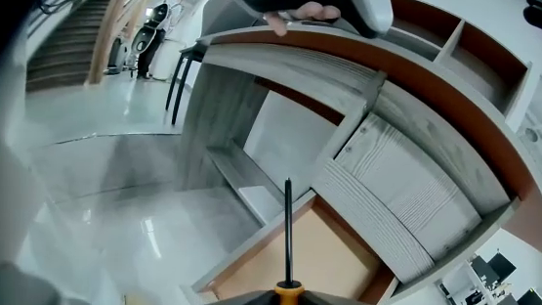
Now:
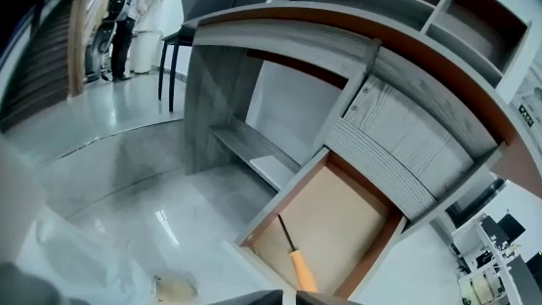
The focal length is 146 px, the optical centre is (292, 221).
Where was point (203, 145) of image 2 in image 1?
[197, 164]
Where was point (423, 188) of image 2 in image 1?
[420, 247]
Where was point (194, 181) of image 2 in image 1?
[183, 198]
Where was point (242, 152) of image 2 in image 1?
[233, 179]
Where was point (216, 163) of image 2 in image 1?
[208, 184]
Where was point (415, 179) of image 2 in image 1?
[411, 237]
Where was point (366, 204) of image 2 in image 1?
[354, 257]
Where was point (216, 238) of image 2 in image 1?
[192, 263]
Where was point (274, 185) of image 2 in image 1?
[260, 218]
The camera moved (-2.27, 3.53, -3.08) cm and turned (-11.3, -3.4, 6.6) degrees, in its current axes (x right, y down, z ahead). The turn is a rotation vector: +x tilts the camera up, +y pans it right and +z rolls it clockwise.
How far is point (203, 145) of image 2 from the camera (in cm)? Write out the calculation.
Same point in image 1: (197, 164)
Lens distortion: too large to triangulate
Depth ~ 65.5 cm
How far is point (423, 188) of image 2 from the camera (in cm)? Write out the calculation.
Same point in image 1: (420, 247)
Lens distortion: too large to triangulate
Depth ~ 17.8 cm
